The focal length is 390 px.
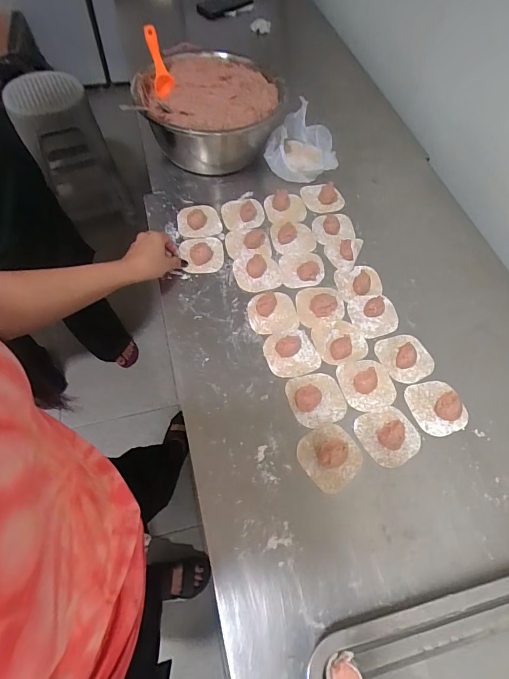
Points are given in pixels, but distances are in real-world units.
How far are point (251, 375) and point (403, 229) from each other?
404mm

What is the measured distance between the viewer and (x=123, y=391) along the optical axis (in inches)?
53.72

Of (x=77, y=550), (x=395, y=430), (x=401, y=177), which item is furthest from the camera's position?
(x=401, y=177)

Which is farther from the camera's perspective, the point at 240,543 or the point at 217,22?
the point at 217,22

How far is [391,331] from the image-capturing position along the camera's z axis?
2.047ft

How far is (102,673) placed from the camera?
1.091 ft

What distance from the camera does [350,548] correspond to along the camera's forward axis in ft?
1.53

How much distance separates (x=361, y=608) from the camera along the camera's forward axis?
1.437ft

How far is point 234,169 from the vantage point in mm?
766

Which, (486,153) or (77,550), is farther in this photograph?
(486,153)

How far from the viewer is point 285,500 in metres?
0.49

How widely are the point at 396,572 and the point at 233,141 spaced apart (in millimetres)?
701

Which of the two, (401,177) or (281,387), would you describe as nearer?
(281,387)

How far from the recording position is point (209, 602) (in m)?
1.11

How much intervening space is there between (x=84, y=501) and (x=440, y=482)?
43.3 cm

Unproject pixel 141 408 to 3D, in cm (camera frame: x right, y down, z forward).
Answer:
(-39.1, 23.6, 135.0)

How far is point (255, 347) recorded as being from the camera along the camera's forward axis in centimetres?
60.1

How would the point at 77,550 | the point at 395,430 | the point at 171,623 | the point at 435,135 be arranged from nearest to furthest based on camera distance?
the point at 77,550, the point at 395,430, the point at 435,135, the point at 171,623

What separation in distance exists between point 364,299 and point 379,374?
5.29 inches

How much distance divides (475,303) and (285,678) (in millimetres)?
580

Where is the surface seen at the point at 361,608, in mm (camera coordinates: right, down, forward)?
(119, 300, 438)

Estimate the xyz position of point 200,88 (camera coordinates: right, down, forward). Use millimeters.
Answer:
(-103, -481, 749)

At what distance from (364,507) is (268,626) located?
6.77 inches
